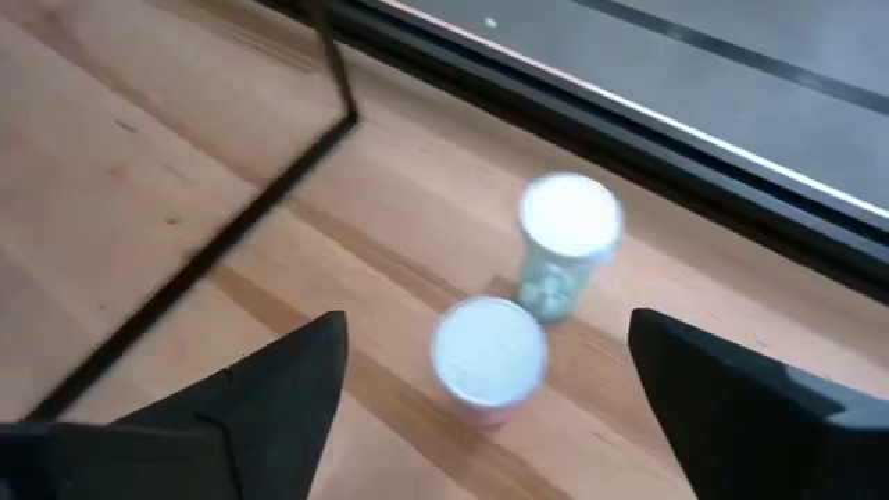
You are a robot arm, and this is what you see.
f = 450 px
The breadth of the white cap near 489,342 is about 2.7 cm.
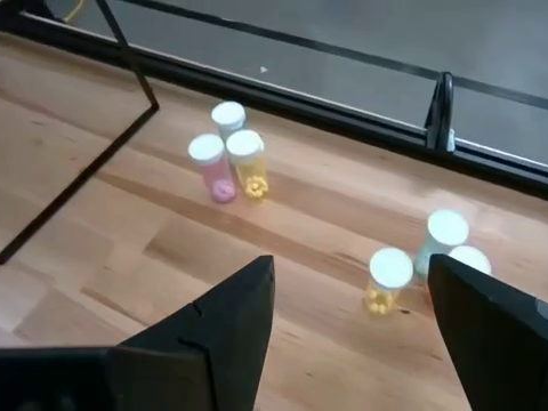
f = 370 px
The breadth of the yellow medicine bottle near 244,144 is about 2.2 cm.
